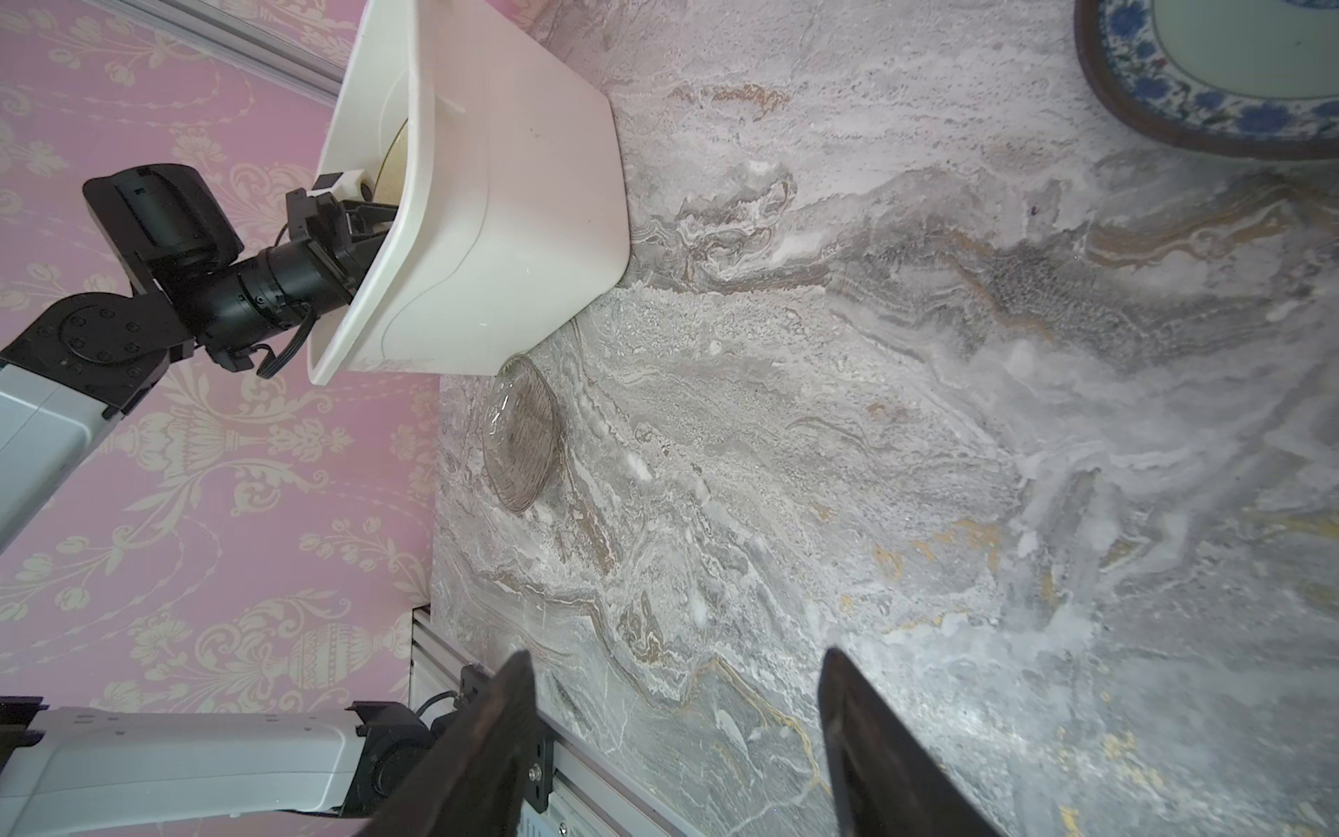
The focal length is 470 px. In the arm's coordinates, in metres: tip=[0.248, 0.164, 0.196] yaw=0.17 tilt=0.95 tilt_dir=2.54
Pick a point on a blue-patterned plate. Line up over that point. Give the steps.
Blue-patterned plate: at (1218, 72)
Going straight down, the gripper lands at: (945, 559)
Error right in the picture: about 0.105 m
Error up in the picture: about 0.174 m
Picture right, in the arm's axes = (cos(yaw), sin(yaw)) = (cos(0.17), sin(0.17)) = (0.986, 0.169)
Picture up, in the arm's axes = (-sin(yaw), cos(yaw)) = (-0.169, 0.986)
Move = error right * picture right + error up * picture up = 0.105 * (0.986, 0.169) + 0.174 * (-0.169, 0.986) = (0.074, 0.189) m
Goal = tip + move = (0.248, 0.164) + (0.074, 0.189) = (0.322, 0.353) m
Distance to move = sqrt(0.074^2 + 0.189^2) = 0.203 m
Lined up before the move (within 0.02 m)? 0.203 >= 0.02, so no
